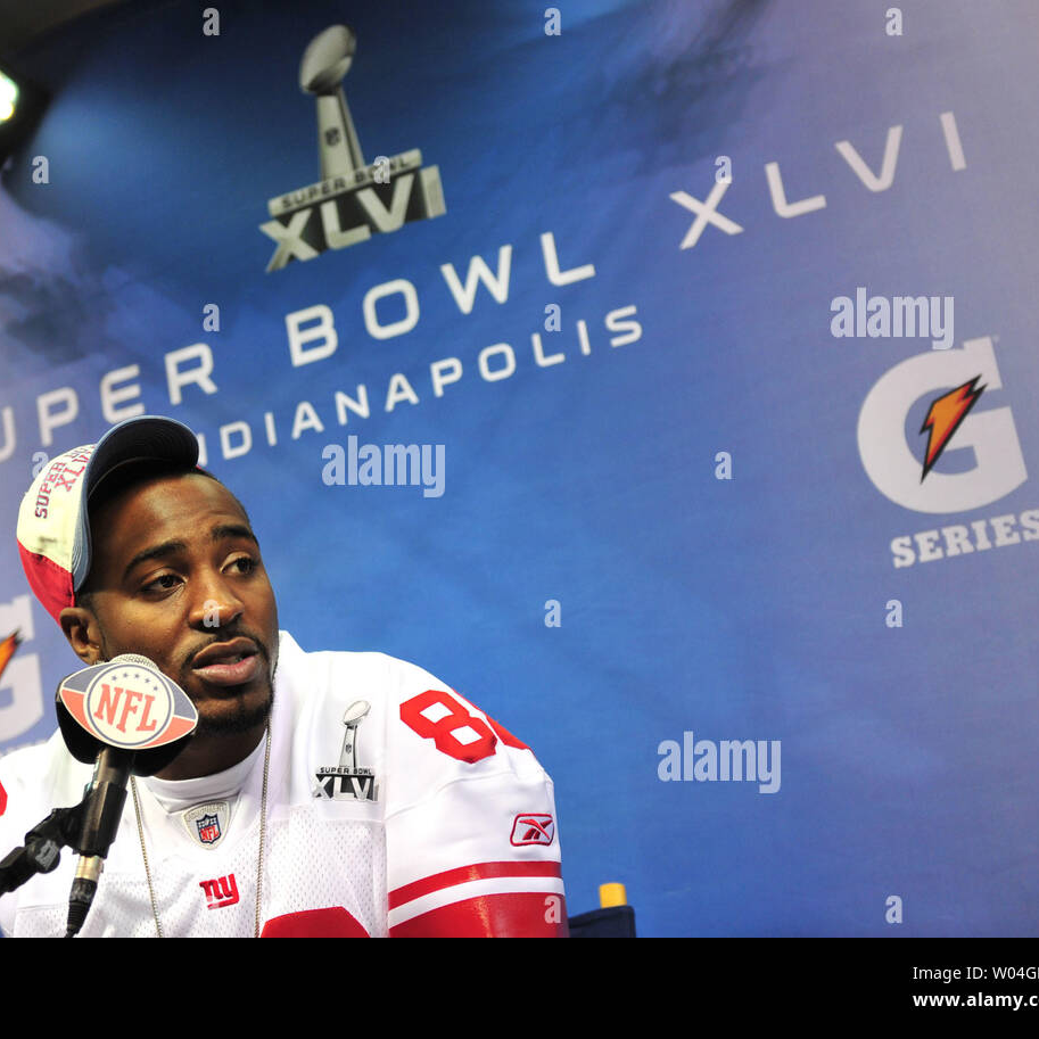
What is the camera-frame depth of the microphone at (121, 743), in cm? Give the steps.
Opposite edges: (69, 676), (80, 933)
Real size across the view ≈ 22.2 cm
Size in the image = sqrt((80 - 69)^2 + (933 - 676)^2) = 257 px
Focal length ≈ 1310 px
Distance = focal length * real size / size in the image = 1310 * 22.2 / 257 = 113.2 cm
